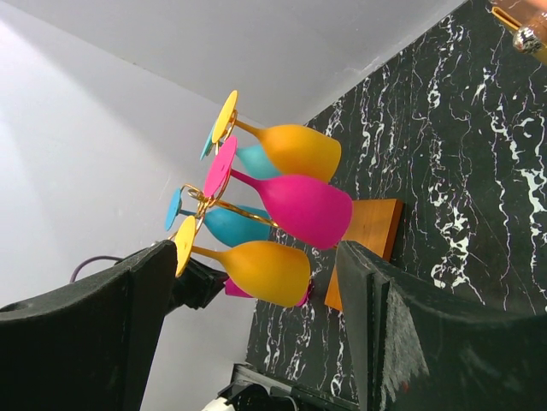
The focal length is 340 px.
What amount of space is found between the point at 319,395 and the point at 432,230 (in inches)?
13.96

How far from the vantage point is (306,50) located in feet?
2.683

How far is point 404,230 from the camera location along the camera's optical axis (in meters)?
0.557

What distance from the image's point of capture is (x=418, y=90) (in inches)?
25.18

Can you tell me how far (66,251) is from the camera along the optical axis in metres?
0.779

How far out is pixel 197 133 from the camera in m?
1.004

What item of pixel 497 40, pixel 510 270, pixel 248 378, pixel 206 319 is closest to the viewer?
pixel 510 270

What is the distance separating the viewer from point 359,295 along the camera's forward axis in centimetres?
11.3

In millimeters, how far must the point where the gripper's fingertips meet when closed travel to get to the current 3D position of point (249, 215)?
361

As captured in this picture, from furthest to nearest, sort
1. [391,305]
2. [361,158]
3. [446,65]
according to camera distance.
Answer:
1. [361,158]
2. [446,65]
3. [391,305]

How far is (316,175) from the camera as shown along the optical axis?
18.30 inches

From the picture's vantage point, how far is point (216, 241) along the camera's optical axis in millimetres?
957

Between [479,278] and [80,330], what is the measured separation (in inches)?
18.46

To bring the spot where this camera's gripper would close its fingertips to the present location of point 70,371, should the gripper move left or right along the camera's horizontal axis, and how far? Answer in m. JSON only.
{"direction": "left", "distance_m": 0.033}

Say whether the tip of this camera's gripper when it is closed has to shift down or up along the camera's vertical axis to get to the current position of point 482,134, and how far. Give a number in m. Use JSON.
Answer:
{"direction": "up", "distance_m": 0.125}

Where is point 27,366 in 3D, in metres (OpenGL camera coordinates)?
(-0.042, -0.027, -0.056)

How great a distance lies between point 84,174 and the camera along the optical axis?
83.0cm

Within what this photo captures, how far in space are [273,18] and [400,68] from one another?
0.305 metres

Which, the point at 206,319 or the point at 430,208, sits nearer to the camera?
the point at 430,208

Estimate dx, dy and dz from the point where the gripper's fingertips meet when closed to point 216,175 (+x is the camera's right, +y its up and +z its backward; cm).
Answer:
(-5.7, 5.4, -23.1)

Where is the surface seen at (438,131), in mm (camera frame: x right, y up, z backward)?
(277, 130, -562)

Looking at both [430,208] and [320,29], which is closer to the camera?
[430,208]

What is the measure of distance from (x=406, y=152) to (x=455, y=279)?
254mm

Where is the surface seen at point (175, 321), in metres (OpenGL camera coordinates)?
(-0.253, -0.289, -0.861)

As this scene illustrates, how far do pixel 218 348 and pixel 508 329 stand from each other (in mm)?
946

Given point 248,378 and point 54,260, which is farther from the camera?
point 248,378

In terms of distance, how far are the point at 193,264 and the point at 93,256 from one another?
31.3 centimetres
